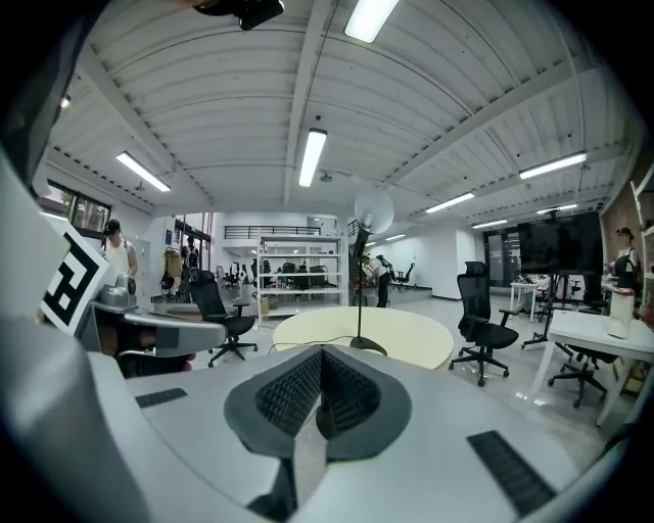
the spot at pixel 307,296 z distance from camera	4.7 m
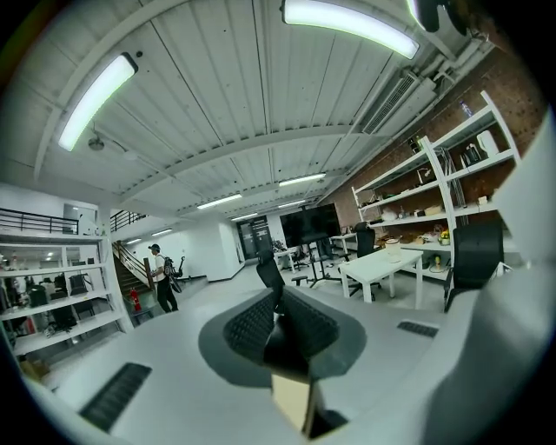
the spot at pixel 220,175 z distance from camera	2.8 m
